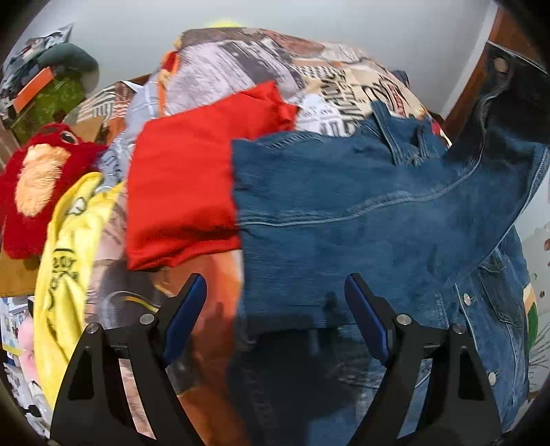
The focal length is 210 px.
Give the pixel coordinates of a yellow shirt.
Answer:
(69, 247)

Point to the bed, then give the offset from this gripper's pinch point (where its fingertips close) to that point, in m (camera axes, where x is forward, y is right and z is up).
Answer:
[330, 89], offset (0.259, 0.122, 0.328)

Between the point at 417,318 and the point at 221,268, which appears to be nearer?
the point at 417,318

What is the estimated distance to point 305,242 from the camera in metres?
0.184

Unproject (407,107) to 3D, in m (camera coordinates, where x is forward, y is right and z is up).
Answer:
(0.420, 0.351, 0.304)

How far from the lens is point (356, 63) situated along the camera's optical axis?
0.434 m

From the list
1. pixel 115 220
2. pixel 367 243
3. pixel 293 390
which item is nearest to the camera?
pixel 293 390

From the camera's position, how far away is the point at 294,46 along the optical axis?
44.3cm

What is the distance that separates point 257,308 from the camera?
15.5 cm

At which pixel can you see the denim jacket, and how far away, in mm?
[361,213], 199 mm

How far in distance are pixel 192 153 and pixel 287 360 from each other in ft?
0.812

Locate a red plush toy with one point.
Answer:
[38,185]

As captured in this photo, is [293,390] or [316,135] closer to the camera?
[293,390]

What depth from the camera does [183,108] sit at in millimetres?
318

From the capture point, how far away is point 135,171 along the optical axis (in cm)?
22.5

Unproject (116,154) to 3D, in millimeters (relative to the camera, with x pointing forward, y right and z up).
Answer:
(334, -336, 142)

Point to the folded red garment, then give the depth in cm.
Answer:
(186, 192), 20.9 cm

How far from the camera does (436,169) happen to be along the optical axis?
26.4cm

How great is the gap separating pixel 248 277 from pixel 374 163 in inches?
8.34

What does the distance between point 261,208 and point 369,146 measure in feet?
0.572

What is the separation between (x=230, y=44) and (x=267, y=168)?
14.67 inches

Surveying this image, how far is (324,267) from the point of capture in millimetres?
171
